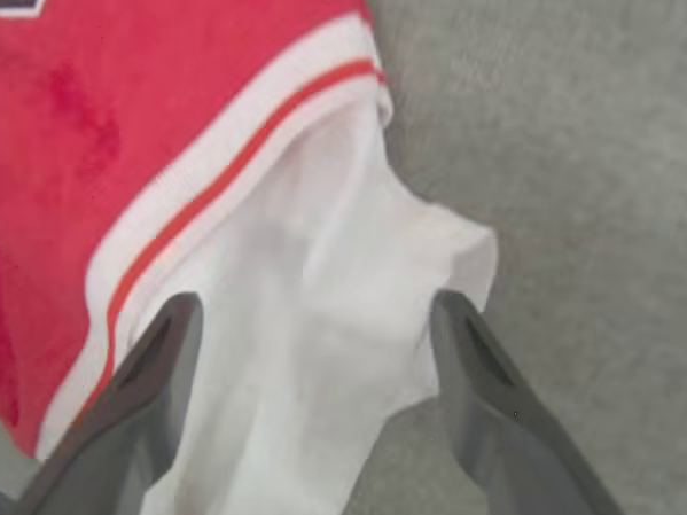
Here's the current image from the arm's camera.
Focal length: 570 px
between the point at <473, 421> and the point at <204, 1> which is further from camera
The point at <204, 1>.
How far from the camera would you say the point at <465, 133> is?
The camera is 13.0 cm from the point at <465, 133>.
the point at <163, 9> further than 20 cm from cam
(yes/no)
no
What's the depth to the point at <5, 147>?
The depth is 14.1 cm.
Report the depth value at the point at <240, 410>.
It's 14.2 cm away.
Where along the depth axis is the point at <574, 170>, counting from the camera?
12.6 cm.
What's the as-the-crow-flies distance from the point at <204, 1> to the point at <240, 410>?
About 10.0 cm apart.
